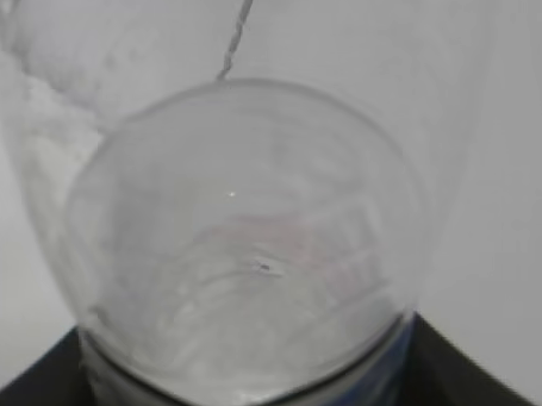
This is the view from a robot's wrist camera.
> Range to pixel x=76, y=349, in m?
Somewhere near 0.091 metres.
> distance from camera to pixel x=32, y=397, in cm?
Approximately 7.8 centimetres.
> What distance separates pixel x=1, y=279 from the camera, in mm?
366 millimetres or so.
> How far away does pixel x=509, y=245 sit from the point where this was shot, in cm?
Maybe 37.3 centimetres.
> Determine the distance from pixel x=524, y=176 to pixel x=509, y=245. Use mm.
Around 45 millimetres, point to point.
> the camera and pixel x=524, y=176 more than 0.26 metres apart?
Yep
